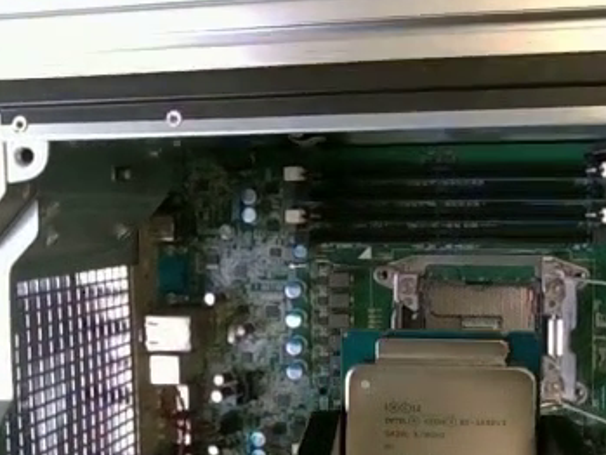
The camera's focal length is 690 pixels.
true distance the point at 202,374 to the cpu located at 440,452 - 247 millimetres.
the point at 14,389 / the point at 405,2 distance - 258 millimetres.
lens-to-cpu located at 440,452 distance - 134 millimetres.
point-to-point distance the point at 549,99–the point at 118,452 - 252 millimetres.
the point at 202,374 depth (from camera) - 366 millimetres.
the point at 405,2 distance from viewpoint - 359 millimetres.
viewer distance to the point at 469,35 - 349 millimetres.
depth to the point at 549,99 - 172 millimetres.
